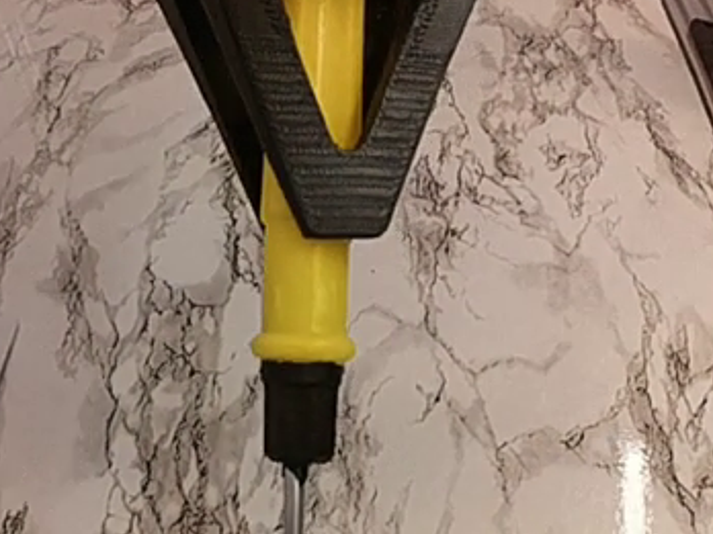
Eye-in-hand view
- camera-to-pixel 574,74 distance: 498 mm
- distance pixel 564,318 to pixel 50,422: 270 mm
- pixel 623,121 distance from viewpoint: 465 mm
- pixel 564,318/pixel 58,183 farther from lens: Pixel 58,183
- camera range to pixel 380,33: 130 mm
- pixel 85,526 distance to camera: 281 mm
